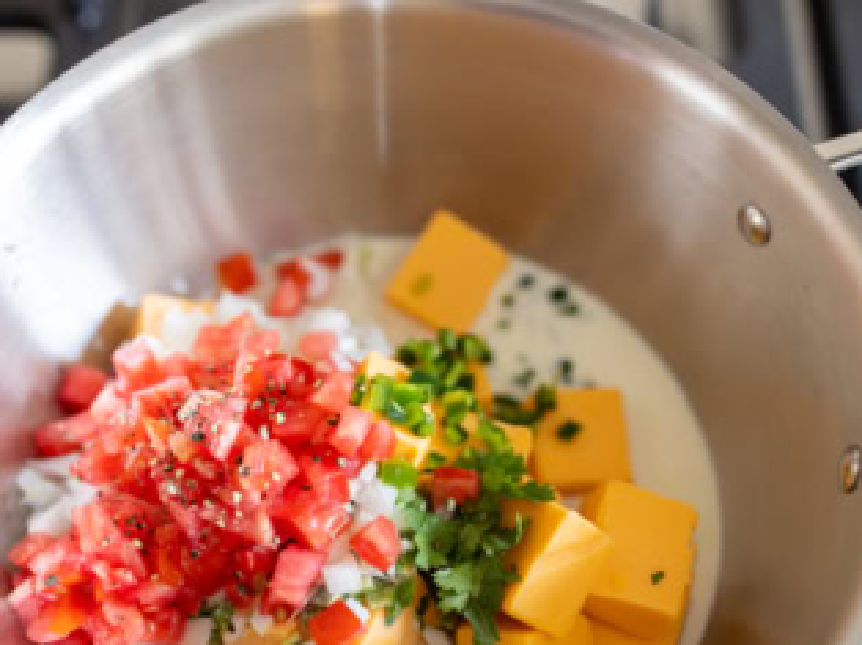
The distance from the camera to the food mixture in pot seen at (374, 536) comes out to 40.5 centimetres.
